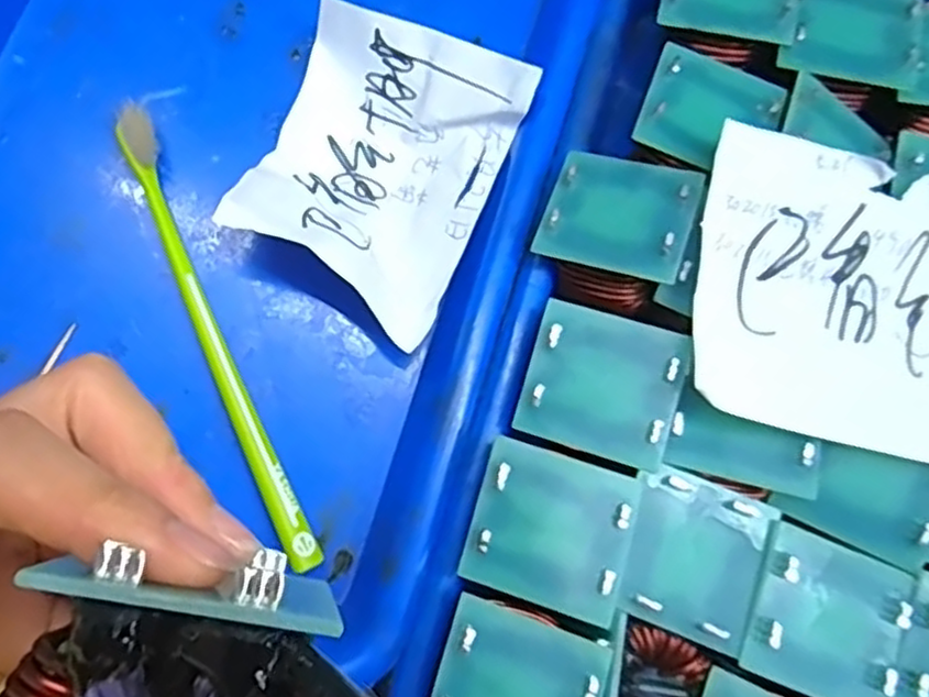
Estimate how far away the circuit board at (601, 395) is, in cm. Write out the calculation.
Edges: (529, 364), (677, 409)
Actual size across the line of sight ≈ 5.0 cm
Size in pixels = √((677 - 529)² + (409 - 364)²) = 155 px
Focal length ≈ 740 px
Depth = focal length × actual size / size in pixels = 740 × 5.0 / 155 = 23.9 cm
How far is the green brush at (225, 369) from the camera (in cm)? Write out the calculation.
Edges: (124, 104), (309, 571)
Actual size across the line of sight ≈ 19.2 cm
Size in pixels = √((309 - 124)² + (571 - 104)²) = 502 px
Depth = focal length × actual size / size in pixels = 740 × 19.2 / 502 = 28.3 cm
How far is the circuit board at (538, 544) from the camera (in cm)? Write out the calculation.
Edges: (475, 507), (628, 555)
Actual size across the line of sight ≈ 4.9 cm
Size in pixels = √((628 - 475)² + (555 - 507)²) = 160 px
Depth = focal length × actual size / size in pixels = 740 × 4.9 / 160 = 22.7 cm
